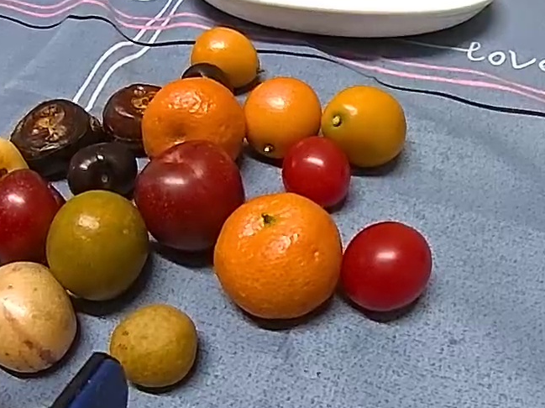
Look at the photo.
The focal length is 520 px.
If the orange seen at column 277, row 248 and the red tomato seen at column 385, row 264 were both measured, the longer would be the orange.
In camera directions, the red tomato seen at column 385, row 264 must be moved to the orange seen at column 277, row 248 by 1.4 inches to the left, 0.2 inches up and 0.3 inches back.
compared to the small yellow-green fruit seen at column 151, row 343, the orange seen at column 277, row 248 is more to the right in this shot.
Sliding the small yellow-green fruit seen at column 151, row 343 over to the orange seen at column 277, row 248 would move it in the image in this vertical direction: up.
